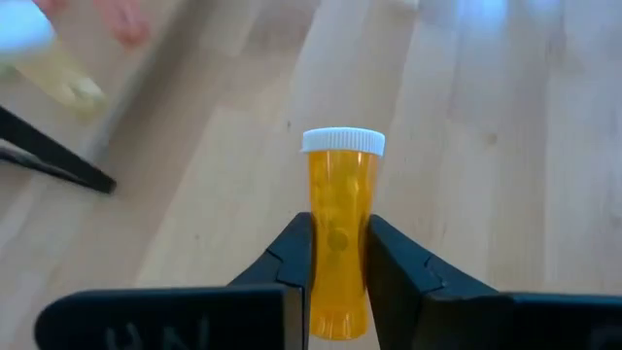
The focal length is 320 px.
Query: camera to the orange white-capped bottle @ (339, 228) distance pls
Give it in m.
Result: roughly 0.102 m
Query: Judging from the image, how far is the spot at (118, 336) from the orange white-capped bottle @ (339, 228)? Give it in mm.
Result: roughly 73 mm
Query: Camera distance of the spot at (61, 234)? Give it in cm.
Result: roughly 20.2 cm
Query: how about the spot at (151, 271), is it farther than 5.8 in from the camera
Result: yep
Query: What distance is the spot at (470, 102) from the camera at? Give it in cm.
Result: roughly 29.2 cm
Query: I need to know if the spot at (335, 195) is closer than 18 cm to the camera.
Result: yep
